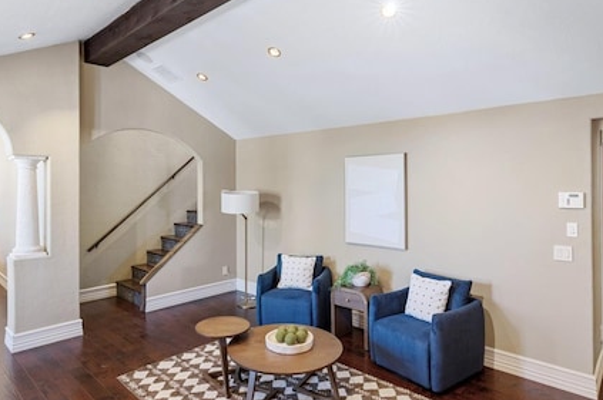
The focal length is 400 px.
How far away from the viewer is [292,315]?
4.24 m

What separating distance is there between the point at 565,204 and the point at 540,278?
0.64 metres

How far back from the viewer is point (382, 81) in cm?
370

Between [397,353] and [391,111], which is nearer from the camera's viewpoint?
[397,353]

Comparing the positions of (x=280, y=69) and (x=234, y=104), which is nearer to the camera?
(x=280, y=69)

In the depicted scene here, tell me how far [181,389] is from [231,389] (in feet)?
1.30

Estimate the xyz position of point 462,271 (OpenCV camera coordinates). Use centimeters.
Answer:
(150, 67, 383)

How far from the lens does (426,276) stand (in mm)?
3809

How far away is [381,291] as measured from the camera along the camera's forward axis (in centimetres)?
425

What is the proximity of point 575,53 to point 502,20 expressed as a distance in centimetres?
58

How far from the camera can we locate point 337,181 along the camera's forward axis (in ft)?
16.0

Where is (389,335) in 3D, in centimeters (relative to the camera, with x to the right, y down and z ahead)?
(74, 115, 345)

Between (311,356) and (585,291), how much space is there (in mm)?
2181

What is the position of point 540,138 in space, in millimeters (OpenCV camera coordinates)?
(1959, -506, 3347)

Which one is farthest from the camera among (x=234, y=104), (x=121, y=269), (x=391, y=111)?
(x=121, y=269)

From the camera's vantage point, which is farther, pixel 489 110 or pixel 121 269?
pixel 121 269

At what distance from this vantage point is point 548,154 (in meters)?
3.32

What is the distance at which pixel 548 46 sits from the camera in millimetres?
2763

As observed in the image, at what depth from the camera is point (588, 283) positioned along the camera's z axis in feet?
10.4

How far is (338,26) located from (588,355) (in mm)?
3178

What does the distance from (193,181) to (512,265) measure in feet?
16.8

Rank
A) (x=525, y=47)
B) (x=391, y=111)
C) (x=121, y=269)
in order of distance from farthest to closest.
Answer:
(x=121, y=269), (x=391, y=111), (x=525, y=47)

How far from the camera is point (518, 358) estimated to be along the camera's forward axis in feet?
11.5
